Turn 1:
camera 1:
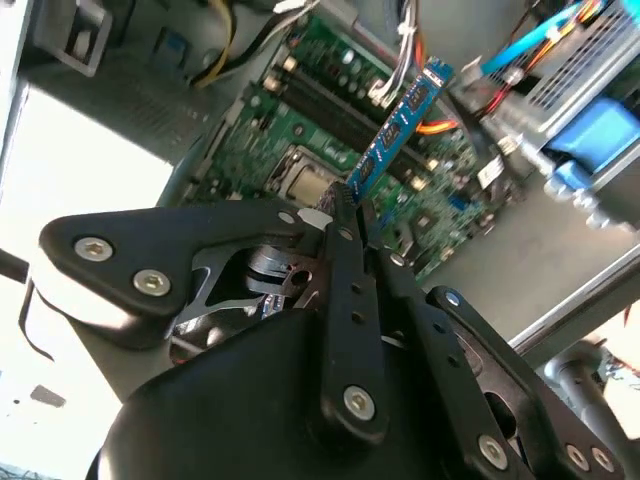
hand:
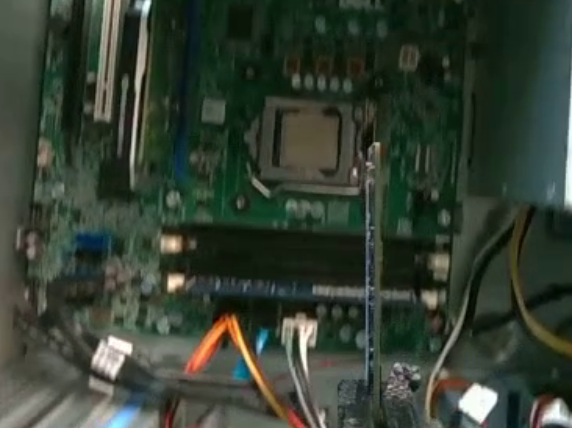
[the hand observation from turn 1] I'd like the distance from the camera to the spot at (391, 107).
~355 mm

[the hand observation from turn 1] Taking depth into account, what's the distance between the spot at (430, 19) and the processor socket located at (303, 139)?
~103 mm

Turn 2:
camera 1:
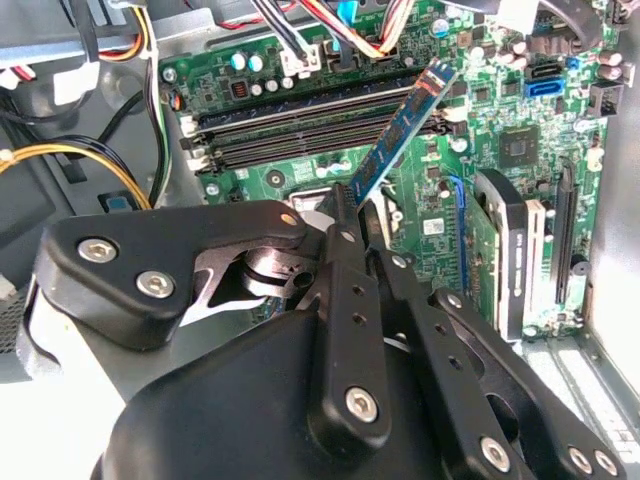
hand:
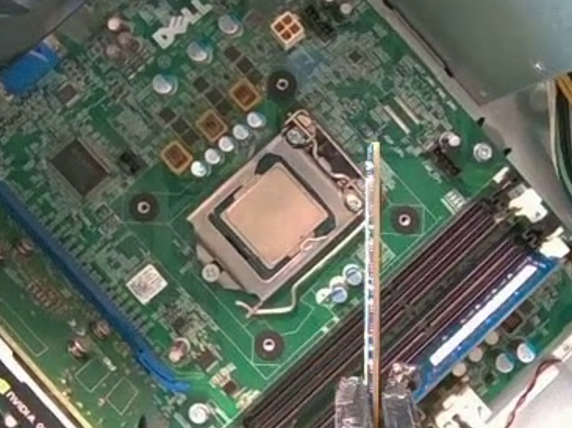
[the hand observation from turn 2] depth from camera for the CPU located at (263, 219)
~250 mm

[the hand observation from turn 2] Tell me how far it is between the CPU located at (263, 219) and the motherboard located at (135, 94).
~73 mm

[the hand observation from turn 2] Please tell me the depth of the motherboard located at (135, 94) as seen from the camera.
~254 mm

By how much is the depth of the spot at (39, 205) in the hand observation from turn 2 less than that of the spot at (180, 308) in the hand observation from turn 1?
110 mm

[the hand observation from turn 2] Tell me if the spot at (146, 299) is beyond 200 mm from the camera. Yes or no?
Yes

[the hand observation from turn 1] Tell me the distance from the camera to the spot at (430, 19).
~351 mm

